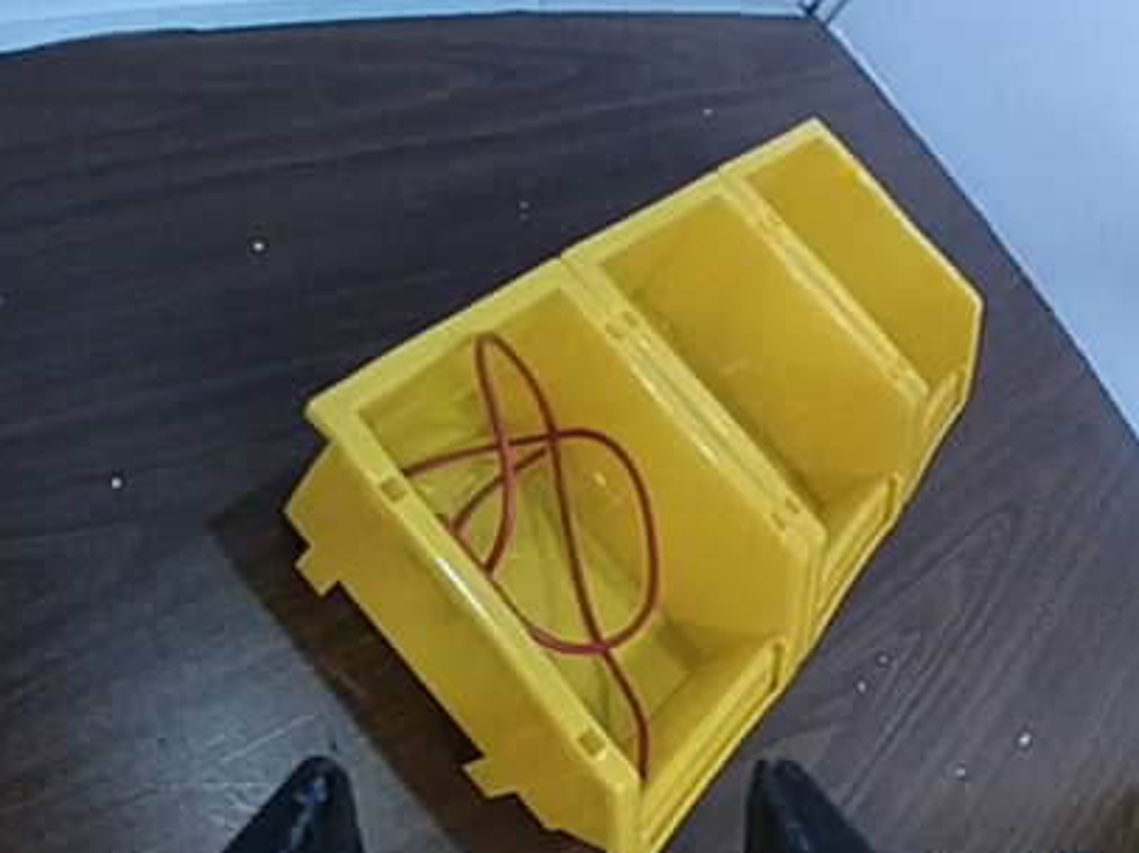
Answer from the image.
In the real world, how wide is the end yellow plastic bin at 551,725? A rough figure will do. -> 0.13 m
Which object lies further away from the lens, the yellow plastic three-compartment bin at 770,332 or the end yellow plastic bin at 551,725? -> the yellow plastic three-compartment bin
